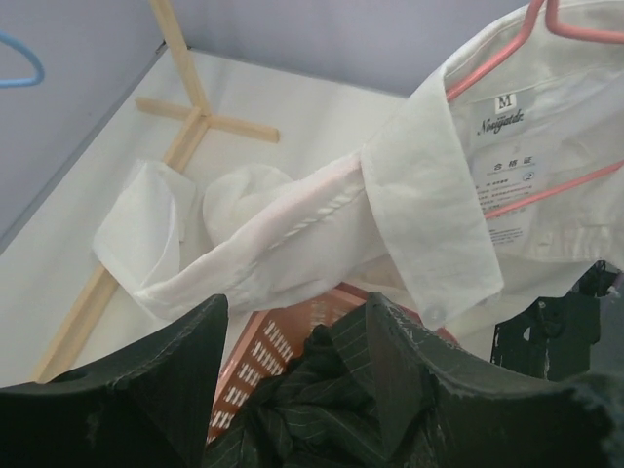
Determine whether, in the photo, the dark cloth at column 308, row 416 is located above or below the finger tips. Below.
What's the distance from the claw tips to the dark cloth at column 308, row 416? 0.245 metres.
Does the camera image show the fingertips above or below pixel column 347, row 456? Above.
